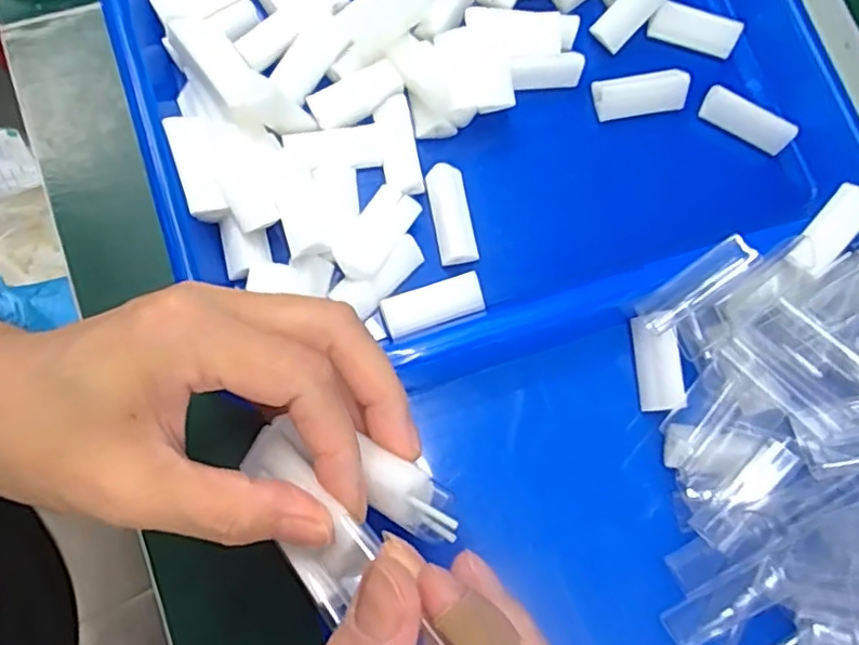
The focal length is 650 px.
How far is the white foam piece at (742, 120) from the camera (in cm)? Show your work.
Edge pixels: (704, 98), (789, 143)
True size ≈ 4.9 cm
Size in the image = sqrt((789 - 704)^2 + (143 - 98)^2) = 96 px
Distance = focal length * true size / size in the image = 650 * 4.9 / 96 = 33.2 cm
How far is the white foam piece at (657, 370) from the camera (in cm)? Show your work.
Edge pixels: (642, 317), (655, 412)
True size ≈ 4.4 cm
Size in the image = sqrt((655 - 642)^2 + (412 - 317)^2) = 96 px
Distance = focal length * true size / size in the image = 650 * 4.4 / 96 = 29.8 cm
